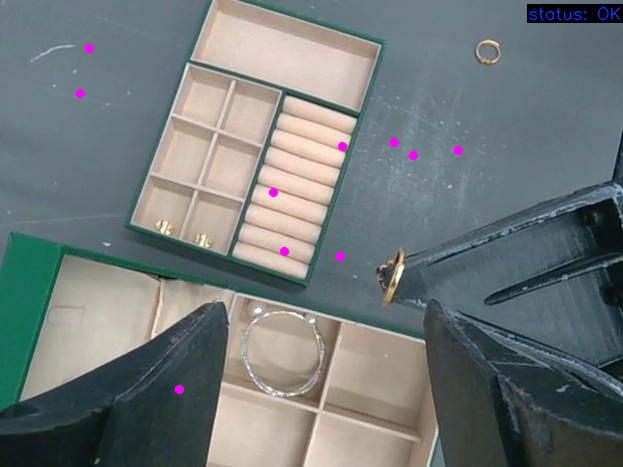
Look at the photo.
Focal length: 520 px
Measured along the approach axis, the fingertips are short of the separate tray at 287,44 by 34.4 centimetres.
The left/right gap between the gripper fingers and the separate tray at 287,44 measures 3.3 centimetres to the left.
